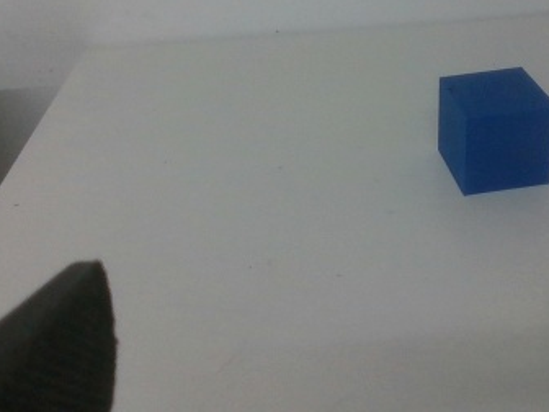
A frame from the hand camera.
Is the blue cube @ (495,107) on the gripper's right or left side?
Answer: right
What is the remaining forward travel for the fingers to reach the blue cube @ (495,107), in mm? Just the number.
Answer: 271
